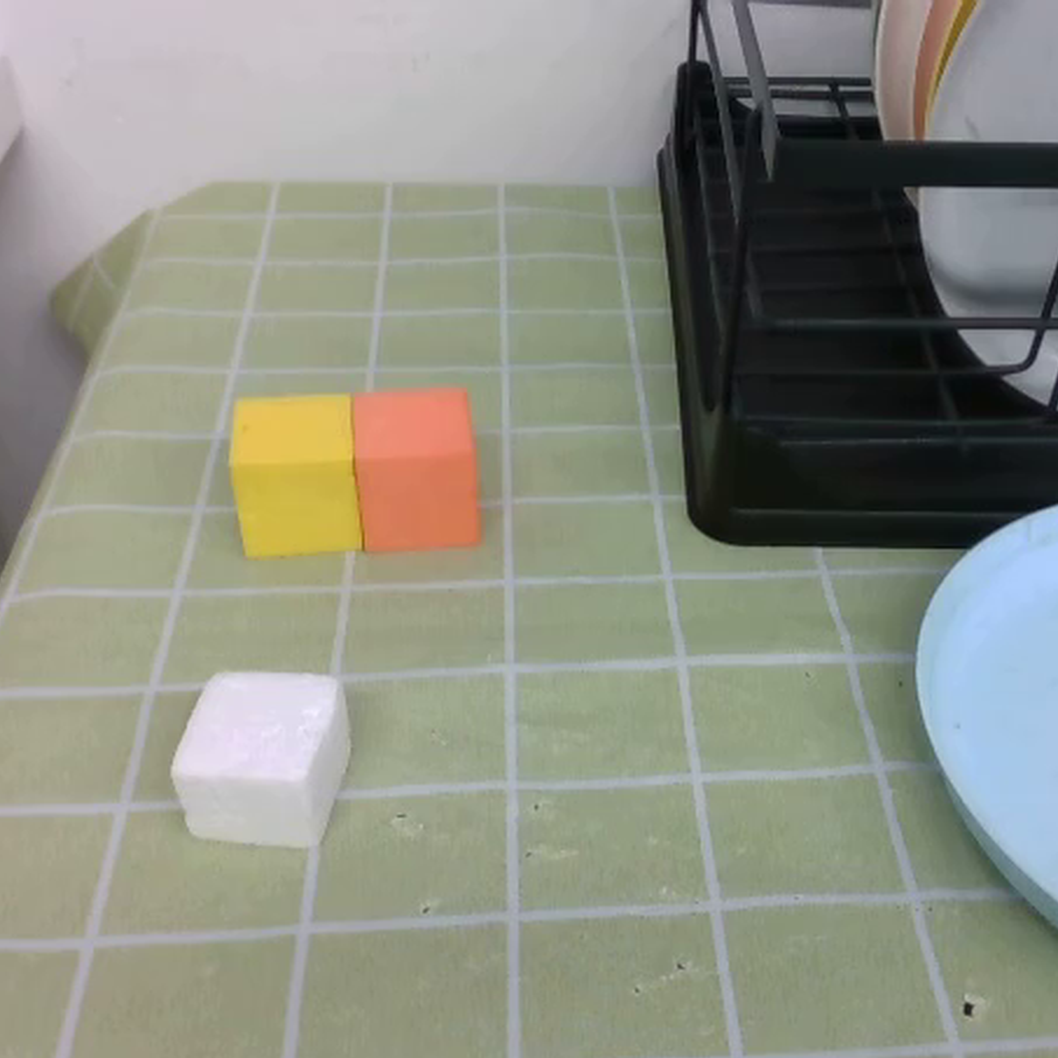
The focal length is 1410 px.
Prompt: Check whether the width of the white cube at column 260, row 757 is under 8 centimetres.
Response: yes

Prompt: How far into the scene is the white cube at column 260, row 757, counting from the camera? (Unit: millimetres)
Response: About 356 millimetres.

